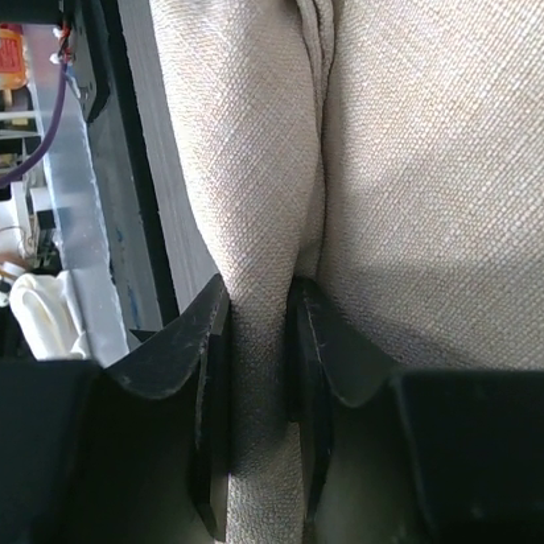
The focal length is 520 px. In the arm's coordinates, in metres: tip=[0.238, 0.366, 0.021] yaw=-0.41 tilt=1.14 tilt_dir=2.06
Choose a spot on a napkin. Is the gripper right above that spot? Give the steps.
Napkin: at (489, 148)
Going straight down, the gripper lands at: (296, 282)
Error right in the image ≈ 0.063 m
Error up in the image ≈ 0.047 m
Image right, in the arm's axes = (cos(yaw), sin(yaw)) = (cos(-0.41), sin(-0.41)) = (0.917, -0.399)
Image up, in the arm's axes = (-sin(yaw), cos(yaw)) = (0.399, 0.917)
Move = error right × image right + error up × image up = 0.063 × (0.917, -0.399) + 0.047 × (0.399, 0.917) = (0.077, 0.018) m
New position = tip + move = (0.238, 0.366) + (0.077, 0.018) = (0.315, 0.384) m
Length of the move = √(0.077² + 0.018²) = 0.079 m
Lined up (within 0.02 m)? 0.079 ≥ 0.02, so no
